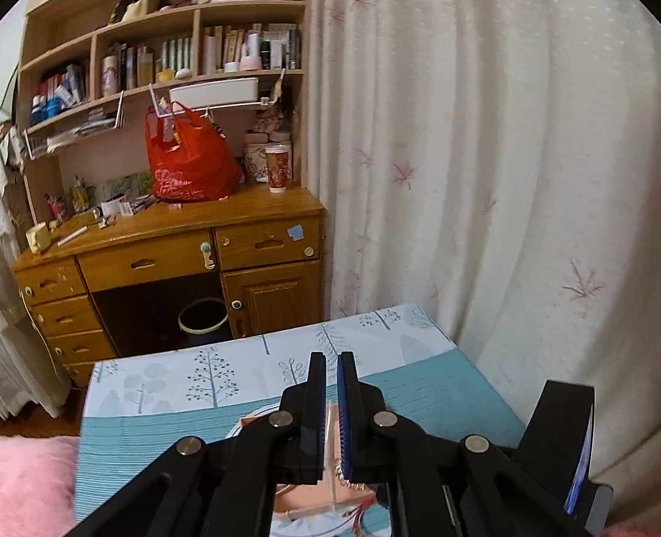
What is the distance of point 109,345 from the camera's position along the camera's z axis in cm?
86.6

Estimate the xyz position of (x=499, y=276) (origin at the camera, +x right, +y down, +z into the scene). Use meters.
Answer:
(0.270, 0.009, 0.415)

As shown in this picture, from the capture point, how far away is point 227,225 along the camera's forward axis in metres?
0.833

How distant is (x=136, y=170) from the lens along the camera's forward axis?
107.8 cm

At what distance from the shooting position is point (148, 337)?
112.2cm

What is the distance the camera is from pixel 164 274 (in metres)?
0.831

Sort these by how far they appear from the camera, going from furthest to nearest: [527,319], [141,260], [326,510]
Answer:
[141,260] → [527,319] → [326,510]

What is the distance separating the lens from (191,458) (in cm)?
5.7

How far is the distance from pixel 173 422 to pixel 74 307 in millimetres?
801

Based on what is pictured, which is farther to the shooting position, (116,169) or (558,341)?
(116,169)

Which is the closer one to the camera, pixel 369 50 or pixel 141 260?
pixel 369 50

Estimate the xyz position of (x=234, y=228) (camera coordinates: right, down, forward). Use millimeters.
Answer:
(-287, -124, 846)

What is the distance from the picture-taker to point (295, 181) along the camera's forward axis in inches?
46.67

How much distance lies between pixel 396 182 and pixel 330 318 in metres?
0.611

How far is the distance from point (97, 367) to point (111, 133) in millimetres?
1109

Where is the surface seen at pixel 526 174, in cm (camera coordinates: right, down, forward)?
(27.6, -13.6, 33.3)

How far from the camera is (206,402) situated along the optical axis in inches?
14.83

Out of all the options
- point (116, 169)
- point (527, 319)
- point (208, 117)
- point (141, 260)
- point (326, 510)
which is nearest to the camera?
point (326, 510)

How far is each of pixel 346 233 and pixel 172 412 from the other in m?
0.619

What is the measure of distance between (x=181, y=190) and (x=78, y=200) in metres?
0.641

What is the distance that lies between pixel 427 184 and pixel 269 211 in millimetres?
505

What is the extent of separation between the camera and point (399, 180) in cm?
57.4

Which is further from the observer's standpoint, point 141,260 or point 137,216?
point 137,216
